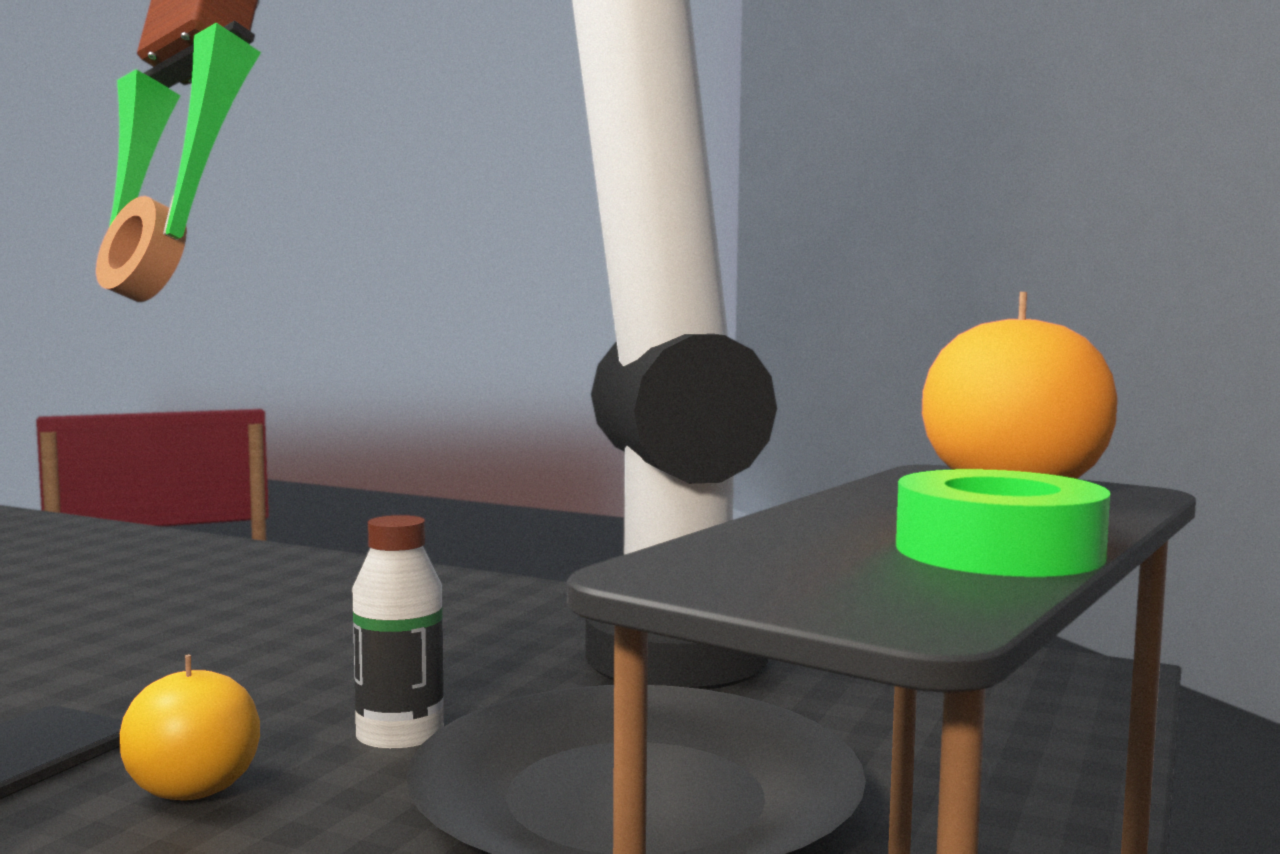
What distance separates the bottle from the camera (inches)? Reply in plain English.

From where the picture was taken, the bottle is about 24.5 inches away.

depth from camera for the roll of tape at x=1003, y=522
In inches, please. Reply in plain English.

The camera is separated from the roll of tape at x=1003, y=522 by 12.2 inches.

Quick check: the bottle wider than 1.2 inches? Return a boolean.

True

